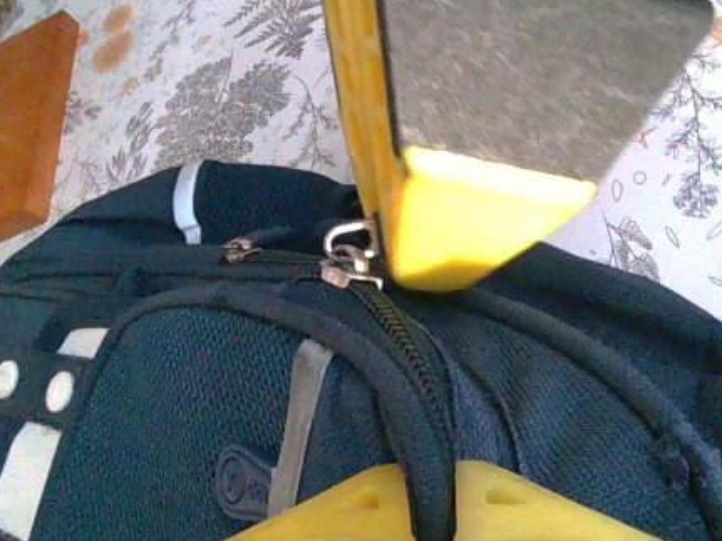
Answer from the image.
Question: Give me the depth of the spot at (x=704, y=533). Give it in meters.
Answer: About 0.105 m.

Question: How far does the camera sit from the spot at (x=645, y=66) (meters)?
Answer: About 0.099 m from the camera.

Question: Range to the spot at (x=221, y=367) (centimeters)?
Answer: Looks like 15.1 cm.

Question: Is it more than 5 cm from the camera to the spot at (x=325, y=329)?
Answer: yep

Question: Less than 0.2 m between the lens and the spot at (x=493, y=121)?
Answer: yep

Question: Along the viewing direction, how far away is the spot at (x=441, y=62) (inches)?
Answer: The spot at (x=441, y=62) sits about 3.7 in away.

